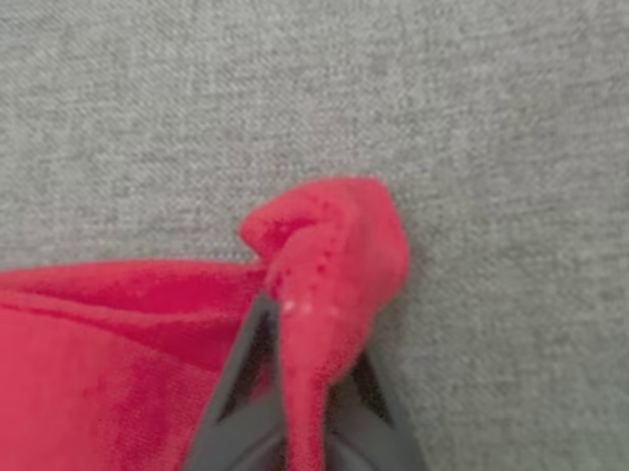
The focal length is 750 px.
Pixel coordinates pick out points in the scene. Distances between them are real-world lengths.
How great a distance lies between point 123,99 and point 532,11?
0.212ft

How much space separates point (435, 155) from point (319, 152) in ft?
0.055

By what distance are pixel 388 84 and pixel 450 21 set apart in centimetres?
1.3

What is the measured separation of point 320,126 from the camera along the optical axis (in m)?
0.109

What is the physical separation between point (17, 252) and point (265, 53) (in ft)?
0.166

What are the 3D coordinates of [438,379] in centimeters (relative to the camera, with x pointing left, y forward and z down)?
(-1.5, 9.3, 1.8)

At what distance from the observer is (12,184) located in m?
0.125

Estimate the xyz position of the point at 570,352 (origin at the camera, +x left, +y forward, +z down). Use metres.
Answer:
(-0.031, 0.089, 0.014)

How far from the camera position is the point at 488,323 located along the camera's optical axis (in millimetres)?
93

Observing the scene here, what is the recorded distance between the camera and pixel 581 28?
102 millimetres

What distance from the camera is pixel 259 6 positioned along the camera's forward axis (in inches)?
4.75

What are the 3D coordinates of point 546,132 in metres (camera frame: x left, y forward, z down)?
(-0.030, 0.099, -0.014)

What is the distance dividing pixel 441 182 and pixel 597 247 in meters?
0.022

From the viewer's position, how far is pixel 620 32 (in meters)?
0.100

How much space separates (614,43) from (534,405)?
0.049 m

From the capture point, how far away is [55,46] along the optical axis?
0.436ft

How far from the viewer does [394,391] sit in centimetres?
8.5

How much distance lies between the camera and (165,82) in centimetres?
12.1
